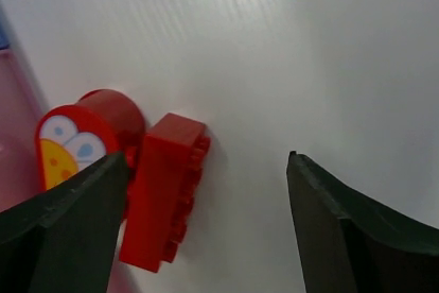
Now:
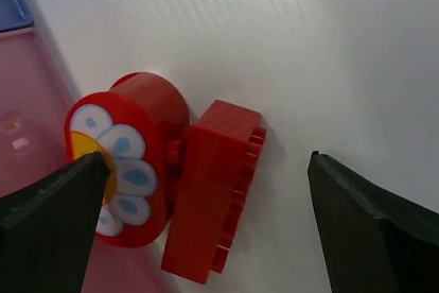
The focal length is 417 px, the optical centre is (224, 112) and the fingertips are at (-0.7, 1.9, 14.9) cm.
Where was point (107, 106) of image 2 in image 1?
[74, 117]
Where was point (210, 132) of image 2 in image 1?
[162, 140]
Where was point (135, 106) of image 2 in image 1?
[98, 118]
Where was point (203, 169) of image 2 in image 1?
[154, 171]
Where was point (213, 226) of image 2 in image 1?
[164, 222]
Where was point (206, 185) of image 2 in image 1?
[157, 185]
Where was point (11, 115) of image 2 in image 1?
out of view
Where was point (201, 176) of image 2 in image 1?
[153, 177]
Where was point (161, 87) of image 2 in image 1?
[122, 102]
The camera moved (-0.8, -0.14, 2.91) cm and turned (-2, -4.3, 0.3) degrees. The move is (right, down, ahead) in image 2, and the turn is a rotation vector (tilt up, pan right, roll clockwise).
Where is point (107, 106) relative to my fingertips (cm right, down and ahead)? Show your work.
In image 1: (74, 117)
Lens distortion: small
Without the rotation = (74, 117) rotated by (2, 4.3, -0.3) degrees = (108, 103)
Shift in y = 103 - 106 = -3 px, too small to triangulate
Depth by eye ~ 14.4 cm
Right of the camera = (x - centre x) * depth / focal length = (107 - 224) * 14.4 / 417 = -4.0 cm
Down from the camera = (y - centre y) * depth / focal length = (106 - 112) * 14.4 / 417 = -0.2 cm
From the fingertips = (right, down, depth) - fingertips = (-4.0, -0.2, 14.4) - (-0.7, 1.9, 14.9) = (-3.3, -2.1, -0.5) cm
If I closed now, would that point be between the fingertips? maybe
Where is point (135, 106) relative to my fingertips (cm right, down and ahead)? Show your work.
In image 1: (98, 118)
Lens distortion: small
Without the rotation = (98, 118) rotated by (2, 4.3, -0.3) degrees = (131, 104)
Shift in x = 131 - 135 = -4 px, too small to triangulate
Depth by eye ~ 14.2 cm
Right of the camera = (x - centre x) * depth / focal length = (135 - 224) * 14.2 / 417 = -3.0 cm
Down from the camera = (y - centre y) * depth / focal length = (106 - 112) * 14.2 / 417 = -0.2 cm
From the fingertips = (right, down, depth) - fingertips = (-3.0, -0.2, 14.2) - (-0.7, 1.9, 14.9) = (-2.3, -2.1, -0.7) cm
If I closed now, would that point be between the fingertips? no
